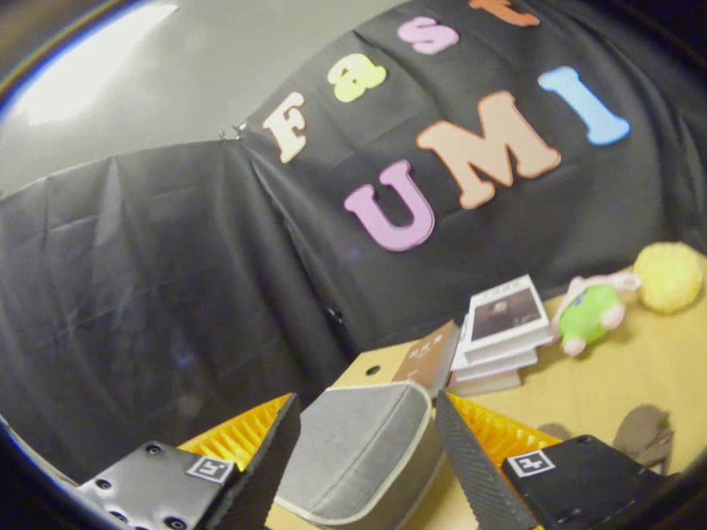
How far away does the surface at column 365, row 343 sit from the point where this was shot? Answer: 118.6 cm
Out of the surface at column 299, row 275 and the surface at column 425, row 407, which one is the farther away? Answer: The surface at column 299, row 275
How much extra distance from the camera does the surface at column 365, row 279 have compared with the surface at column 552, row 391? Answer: 80.8 cm
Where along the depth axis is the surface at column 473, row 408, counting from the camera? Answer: 11.2 cm
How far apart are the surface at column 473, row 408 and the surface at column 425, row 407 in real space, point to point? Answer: 24.5 cm
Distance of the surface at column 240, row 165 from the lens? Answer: 125.3 cm
